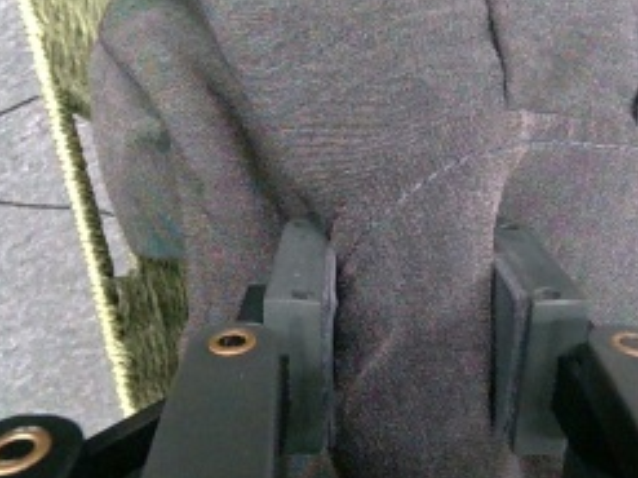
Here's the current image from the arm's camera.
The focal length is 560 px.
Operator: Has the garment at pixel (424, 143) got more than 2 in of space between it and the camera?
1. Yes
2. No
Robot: 1
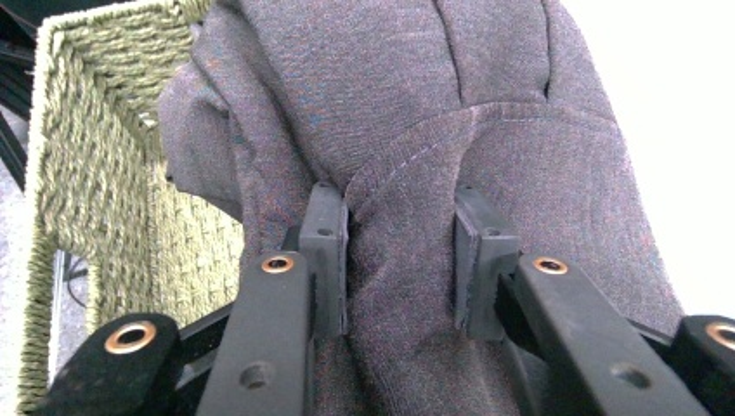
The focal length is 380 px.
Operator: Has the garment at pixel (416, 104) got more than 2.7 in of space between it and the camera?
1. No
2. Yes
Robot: 2
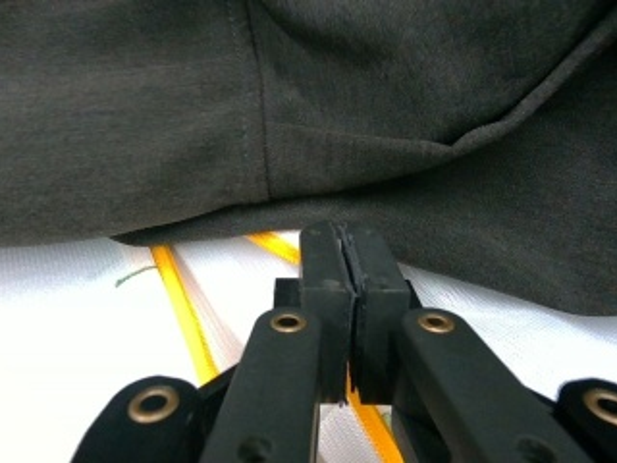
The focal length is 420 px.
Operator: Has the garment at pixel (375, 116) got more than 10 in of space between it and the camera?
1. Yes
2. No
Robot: 2
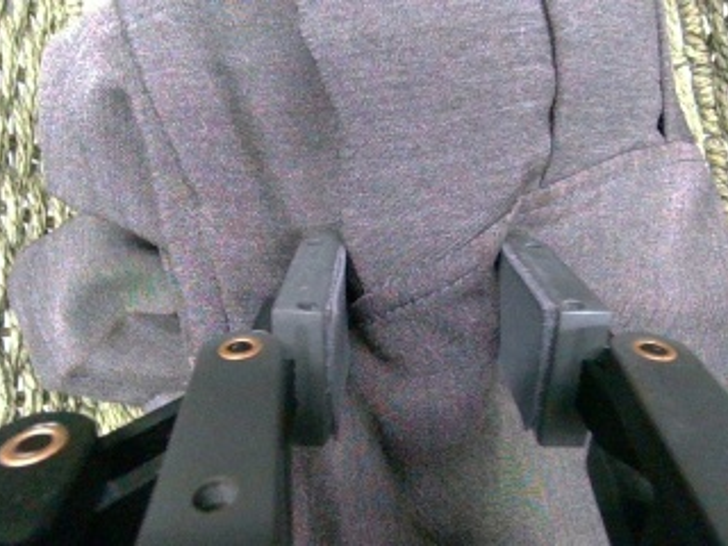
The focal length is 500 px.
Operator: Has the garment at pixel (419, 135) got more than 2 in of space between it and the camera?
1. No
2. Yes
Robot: 2
